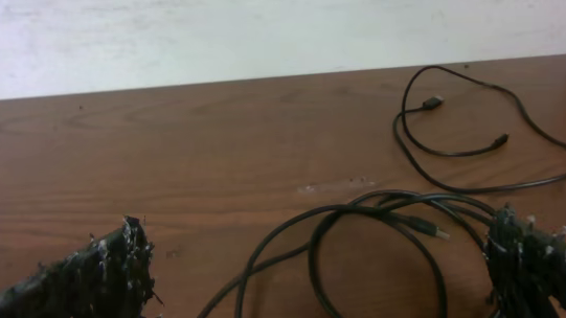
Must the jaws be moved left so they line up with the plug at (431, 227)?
No.
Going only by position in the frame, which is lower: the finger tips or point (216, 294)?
Point (216, 294).
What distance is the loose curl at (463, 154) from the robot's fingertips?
13.6 in.
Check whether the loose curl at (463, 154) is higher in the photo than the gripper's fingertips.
Yes.
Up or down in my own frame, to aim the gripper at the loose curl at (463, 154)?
Down.
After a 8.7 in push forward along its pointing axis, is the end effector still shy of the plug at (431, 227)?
No.
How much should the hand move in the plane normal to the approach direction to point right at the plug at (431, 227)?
Right by 4.1 in, down by 5.2 in.
